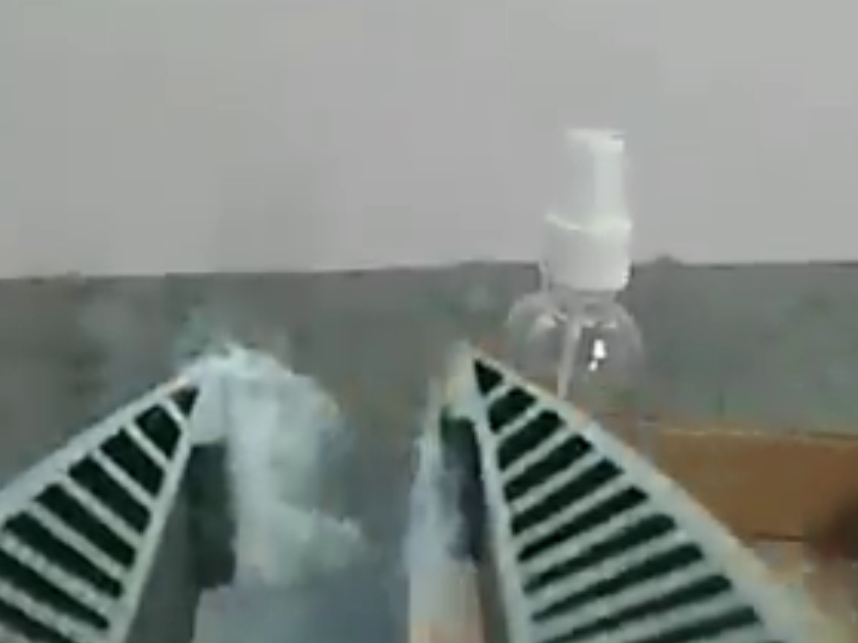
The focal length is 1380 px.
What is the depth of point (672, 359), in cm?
58.0
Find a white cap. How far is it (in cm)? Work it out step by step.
Location: (589, 228)
Opposite edges: (586, 130), (586, 289)
Apparent size = 289 - 130 = 159 px
Real size ~ 4.2 cm
Depth = focal length * real size / apparent size = 1380 * 4.2 / 159 = 36.5 cm
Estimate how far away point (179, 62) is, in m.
0.564
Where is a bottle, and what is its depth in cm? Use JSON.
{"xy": [568, 335], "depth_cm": 37.2}
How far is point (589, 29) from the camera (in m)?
0.575
